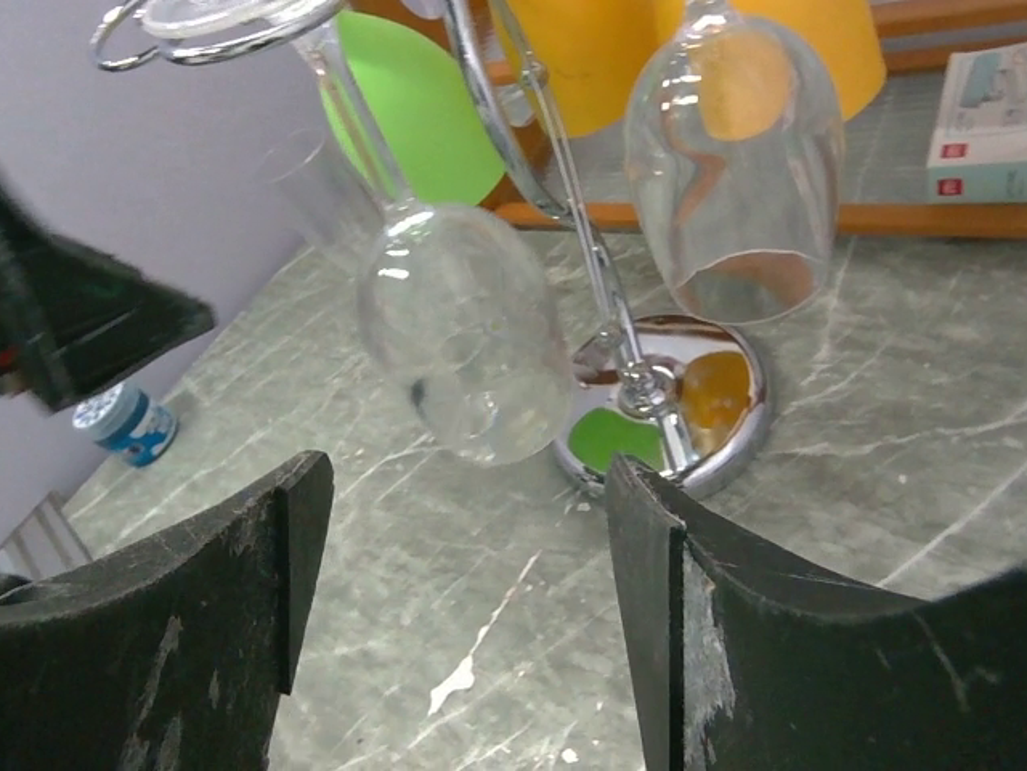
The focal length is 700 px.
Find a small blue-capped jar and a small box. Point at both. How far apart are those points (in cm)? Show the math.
Small blue-capped jar: pixel (121, 418), depth ≈ 64.8 cm
Small box: pixel (995, 95), depth ≈ 42.2 cm
Difference in the image plane ≈ 68.9 cm
Depth difference = 64.8 - 42.2 = 22.6 cm
Distance = sqrt(difference in the image plane^2 + depth difference^2) = sqrt(68.9^2 + 22.6^2) = 72.5 cm
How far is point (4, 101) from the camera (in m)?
0.603
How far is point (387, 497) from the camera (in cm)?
51.7
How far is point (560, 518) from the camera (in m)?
0.440
